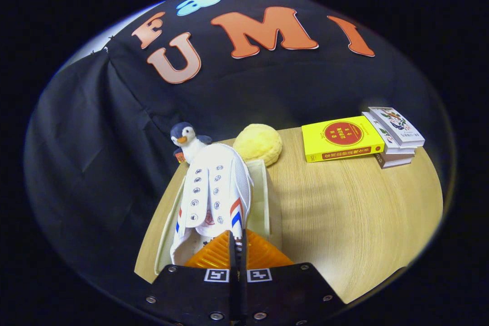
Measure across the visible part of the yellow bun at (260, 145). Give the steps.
Actual size ≈ 14.2 cm
Edges: (238, 134), (279, 155)
Apparent size = √((279 - 238)² + (155 - 134)²) = 46 px
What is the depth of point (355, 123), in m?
0.357
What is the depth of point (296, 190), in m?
0.373
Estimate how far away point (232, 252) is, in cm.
9.6
